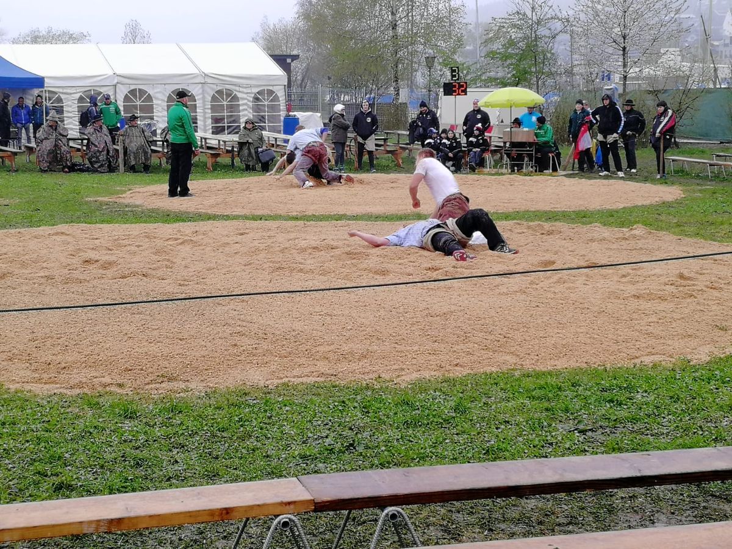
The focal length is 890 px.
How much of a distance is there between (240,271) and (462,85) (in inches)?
662

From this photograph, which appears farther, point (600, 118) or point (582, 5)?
point (582, 5)

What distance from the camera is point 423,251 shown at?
1009cm

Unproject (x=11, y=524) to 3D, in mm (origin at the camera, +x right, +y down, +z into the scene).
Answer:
(-1232, 869, 3096)

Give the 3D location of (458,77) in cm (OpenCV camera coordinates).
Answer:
(265, -566, 2552)

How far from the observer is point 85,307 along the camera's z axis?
7.12 m

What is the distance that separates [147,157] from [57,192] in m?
6.02

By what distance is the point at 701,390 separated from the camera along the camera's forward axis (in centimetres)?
560

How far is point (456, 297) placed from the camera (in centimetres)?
795

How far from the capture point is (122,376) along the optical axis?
601 centimetres

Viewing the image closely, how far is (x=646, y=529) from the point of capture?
328 centimetres

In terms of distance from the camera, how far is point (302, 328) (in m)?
7.10

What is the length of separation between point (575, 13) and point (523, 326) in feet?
120

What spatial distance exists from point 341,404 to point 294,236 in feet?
19.6

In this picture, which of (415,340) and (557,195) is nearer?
(415,340)

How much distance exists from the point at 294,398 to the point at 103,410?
1153 mm

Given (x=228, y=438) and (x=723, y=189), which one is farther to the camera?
(x=723, y=189)

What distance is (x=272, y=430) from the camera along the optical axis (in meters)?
4.98

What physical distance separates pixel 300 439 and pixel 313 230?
7339 mm

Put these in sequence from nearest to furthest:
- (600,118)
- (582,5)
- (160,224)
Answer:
(160,224) < (600,118) < (582,5)

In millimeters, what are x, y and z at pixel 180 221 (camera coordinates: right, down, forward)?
(-2812, -808, 13469)

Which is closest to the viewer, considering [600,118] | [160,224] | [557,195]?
[160,224]

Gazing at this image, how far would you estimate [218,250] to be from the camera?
34.5ft
